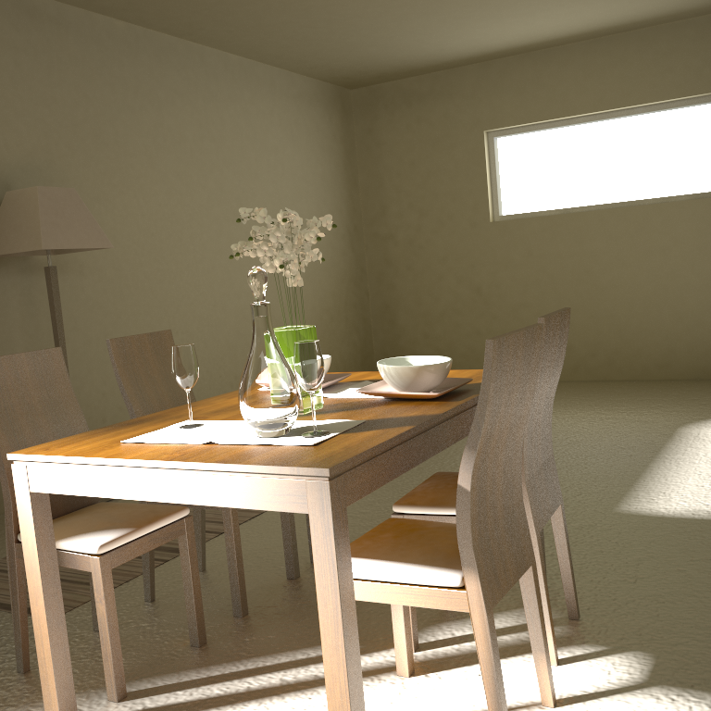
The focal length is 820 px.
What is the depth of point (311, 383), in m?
1.983
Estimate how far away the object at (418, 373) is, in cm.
253.5
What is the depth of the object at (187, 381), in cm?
230.6
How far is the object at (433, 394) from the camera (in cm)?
254.0
